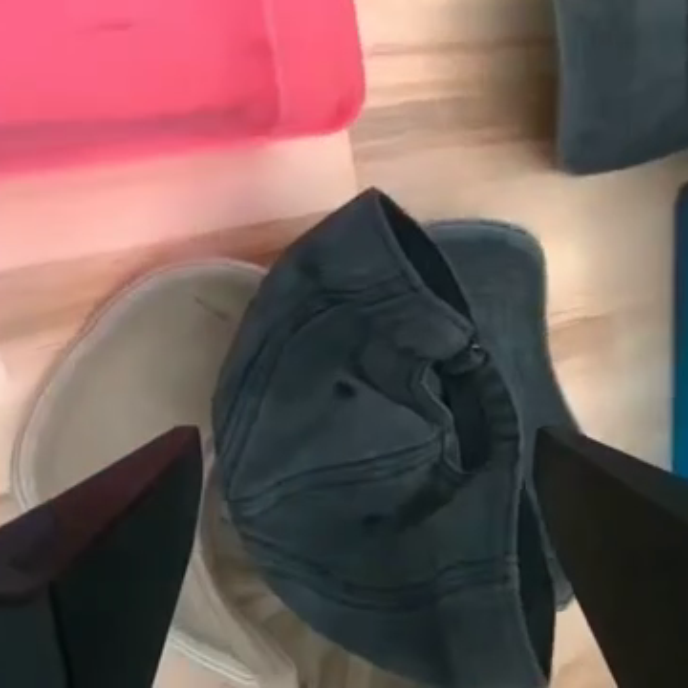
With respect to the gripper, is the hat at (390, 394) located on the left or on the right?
right

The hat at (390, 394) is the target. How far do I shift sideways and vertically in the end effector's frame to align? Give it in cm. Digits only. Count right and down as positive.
[2.0, 4.9]

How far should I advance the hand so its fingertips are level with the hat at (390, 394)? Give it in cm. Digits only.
13.7

